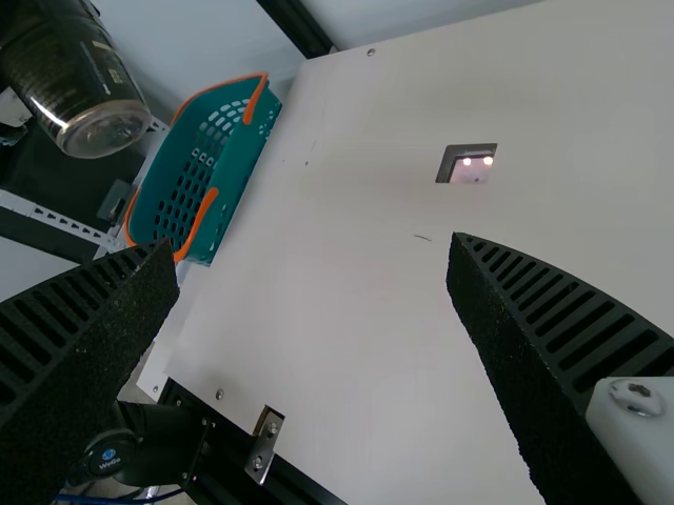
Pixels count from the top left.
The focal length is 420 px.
in the picture how much farther away pixel (331,49) is than pixel (560,449)
(Unit: cm) Leave out the unit.
=> 68.7
Is the teal basket at (254,158) in excess of 100 cm from the lens?
=> No.
What depth would a depth sensor at the camera report for pixel (503,118), in cm? Leave out the unit.
=> 46.1
what's the real distance pixel (271,297) to the teal basket at (254,158)
(Unit: cm) Leave out the unit.
=> 28.1
Next, the distance between pixel (257,350) and pixel (520,483). (Unit: cm) Leave out the unit.
=> 34.3
